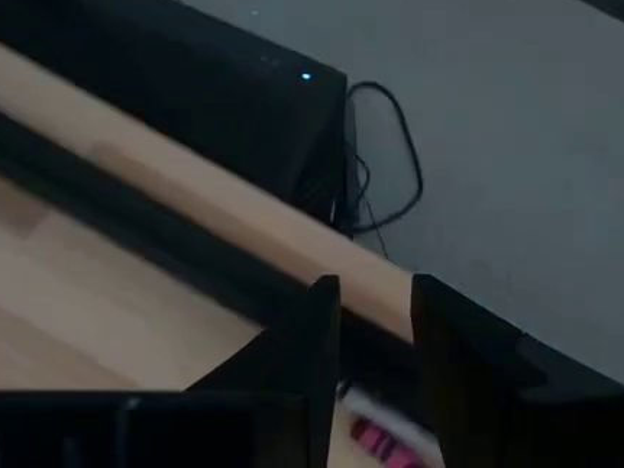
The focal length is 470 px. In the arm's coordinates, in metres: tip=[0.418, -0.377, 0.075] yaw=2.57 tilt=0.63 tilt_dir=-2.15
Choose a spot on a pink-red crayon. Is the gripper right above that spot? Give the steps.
Pink-red crayon: at (377, 438)
Going straight down, the gripper lands at: (364, 305)
Error right in the picture: about 0.004 m
Error up in the picture: about -0.044 m
Picture right, in the arm's axes = (cos(yaw), sin(yaw)) = (cos(2.57), sin(2.57)) = (-0.841, 0.541)
Picture up, in the arm's axes = (-sin(yaw), cos(yaw)) = (-0.541, -0.841)
Move = error right * picture right + error up * picture up = 0.004 * (-0.841, 0.541) + (-0.044) * (-0.541, -0.841) = (0.020, 0.039) m
Goal = tip + move = (0.418, -0.377) + (0.020, 0.039) = (0.438, -0.338) m
Length of the move = sqrt(0.020^2 + 0.039^2) = 0.044 m
Lined up (within 0.02 m)? 0.044 >= 0.02, so no
